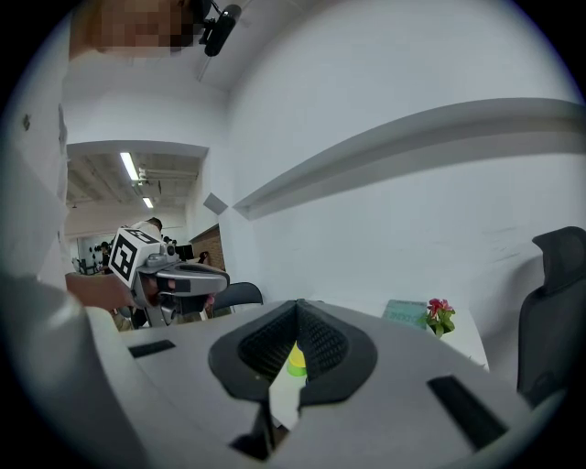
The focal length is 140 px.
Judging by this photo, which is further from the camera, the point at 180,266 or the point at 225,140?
the point at 225,140

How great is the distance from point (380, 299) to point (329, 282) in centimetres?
29.0

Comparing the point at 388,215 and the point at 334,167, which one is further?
the point at 334,167

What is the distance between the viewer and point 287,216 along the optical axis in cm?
93.5

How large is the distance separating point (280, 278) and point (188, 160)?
3197 millimetres

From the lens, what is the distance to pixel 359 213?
60.9 centimetres

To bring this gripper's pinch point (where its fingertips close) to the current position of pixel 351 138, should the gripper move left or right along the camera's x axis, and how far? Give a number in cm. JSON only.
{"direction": "right", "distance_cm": 20.8}

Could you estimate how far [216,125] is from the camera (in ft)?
3.65

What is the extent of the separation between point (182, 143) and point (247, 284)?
1.44 meters

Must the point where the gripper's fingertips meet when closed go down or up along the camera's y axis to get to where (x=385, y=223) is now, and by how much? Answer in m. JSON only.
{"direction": "up", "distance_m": 0.092}

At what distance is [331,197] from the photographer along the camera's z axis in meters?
0.69

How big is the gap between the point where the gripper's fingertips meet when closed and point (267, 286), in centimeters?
121.3

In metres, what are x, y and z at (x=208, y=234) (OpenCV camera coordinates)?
(-1.943, 0.040, 2.730)

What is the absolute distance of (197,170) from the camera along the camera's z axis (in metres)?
2.54

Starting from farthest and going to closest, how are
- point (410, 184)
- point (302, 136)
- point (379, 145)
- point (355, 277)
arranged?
point (355, 277)
point (302, 136)
point (379, 145)
point (410, 184)

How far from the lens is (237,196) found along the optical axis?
1076 millimetres

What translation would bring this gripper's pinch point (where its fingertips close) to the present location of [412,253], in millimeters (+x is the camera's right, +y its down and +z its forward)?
(475, 29, 360)

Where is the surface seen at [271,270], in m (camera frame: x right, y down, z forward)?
(-0.217, 0.316, 1.133)

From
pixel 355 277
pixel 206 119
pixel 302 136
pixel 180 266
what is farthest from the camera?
pixel 206 119

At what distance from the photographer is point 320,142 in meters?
0.52

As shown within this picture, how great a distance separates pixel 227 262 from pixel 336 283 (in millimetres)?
1143

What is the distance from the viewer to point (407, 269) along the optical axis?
482 millimetres

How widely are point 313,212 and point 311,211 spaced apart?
14 millimetres

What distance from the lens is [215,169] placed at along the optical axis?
43.12 inches

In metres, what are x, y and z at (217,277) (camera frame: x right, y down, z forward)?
(-0.108, 0.059, 0.168)

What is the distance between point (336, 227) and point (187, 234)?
240.85 inches

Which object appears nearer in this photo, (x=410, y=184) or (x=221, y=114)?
(x=410, y=184)
